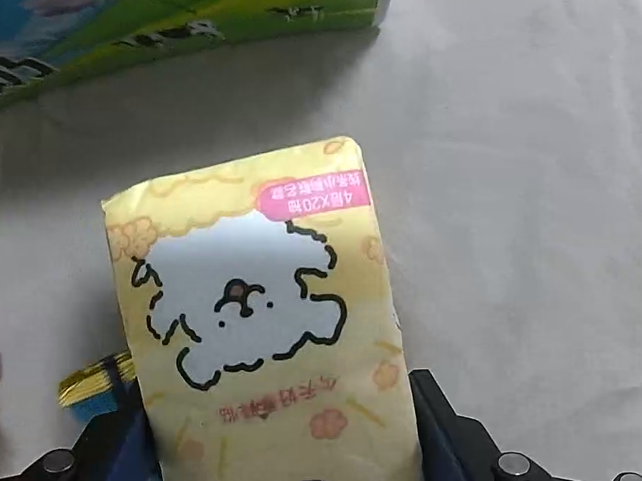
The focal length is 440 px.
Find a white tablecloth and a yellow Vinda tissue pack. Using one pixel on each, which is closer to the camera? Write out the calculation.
White tablecloth: pixel (538, 205), depth ≈ 12.9 cm
Yellow Vinda tissue pack: pixel (260, 341), depth ≈ 8.6 cm
Comparison: 8.6 < 12.9
Answer: yellow Vinda tissue pack
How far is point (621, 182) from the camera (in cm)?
12.5
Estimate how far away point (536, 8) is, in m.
0.122
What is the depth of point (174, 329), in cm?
8.8
